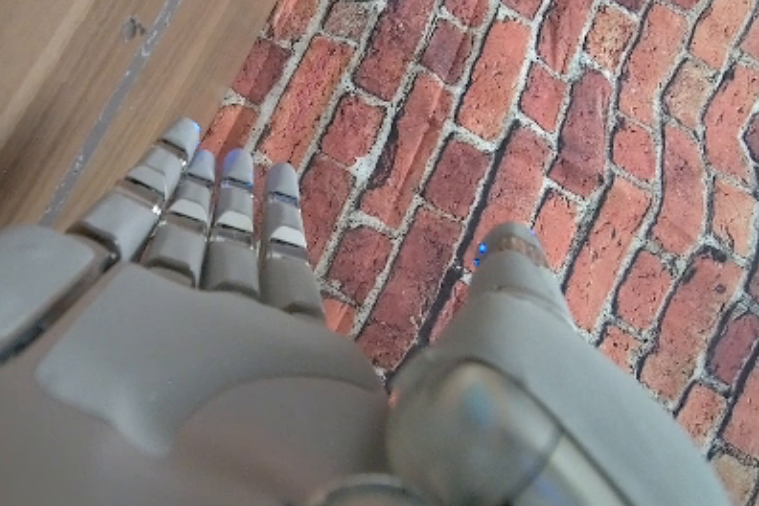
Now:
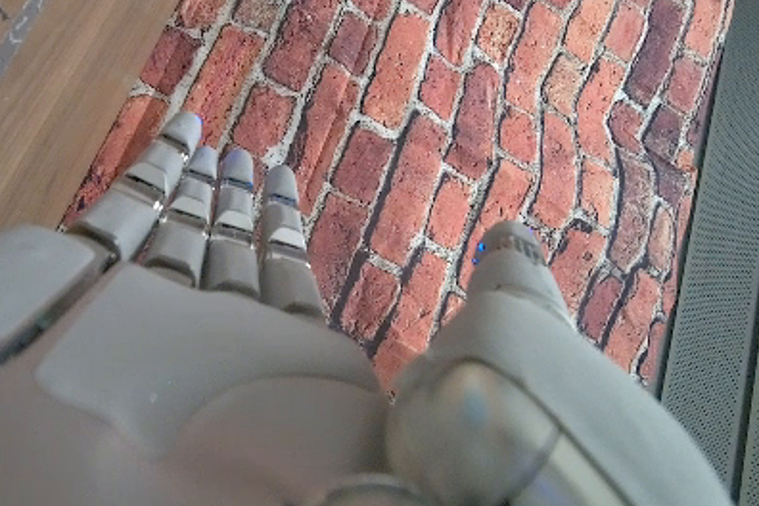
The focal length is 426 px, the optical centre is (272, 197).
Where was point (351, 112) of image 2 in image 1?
[445, 122]
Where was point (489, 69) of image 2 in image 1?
[600, 78]
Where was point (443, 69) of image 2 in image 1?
[546, 78]
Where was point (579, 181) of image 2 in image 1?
[710, 202]
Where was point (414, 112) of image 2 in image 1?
[515, 123]
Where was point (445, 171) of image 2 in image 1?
[549, 187]
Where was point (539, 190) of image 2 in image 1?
[660, 212]
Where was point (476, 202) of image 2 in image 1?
[584, 221]
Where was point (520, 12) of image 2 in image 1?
[637, 14]
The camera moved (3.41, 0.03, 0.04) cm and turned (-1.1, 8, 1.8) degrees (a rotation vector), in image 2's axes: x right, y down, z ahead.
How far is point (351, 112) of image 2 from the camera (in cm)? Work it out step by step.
Same point in image 1: (445, 122)
Lens distortion: small
With the camera's turn undone = (445, 122) rotated by (1.1, -8, -1.8) degrees = (377, 113)
Shift in x = 377 - 351 = 26 px
Pixels from centre = 377 - 272 = 105 px
Depth = (focal length · move right - pixels from centre · move ahead) / shift = (426 · 3.41 - 105 · 0.04) / 26 = (1452.66 - 4.2) / 26 = 1448.46 / 26 = 55.7 cm
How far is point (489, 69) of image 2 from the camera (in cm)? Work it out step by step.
Same point in image 1: (600, 78)
Lens distortion: small, but non-square pixels can throw off triangulation
Depth by eye ≈ 62.9 cm
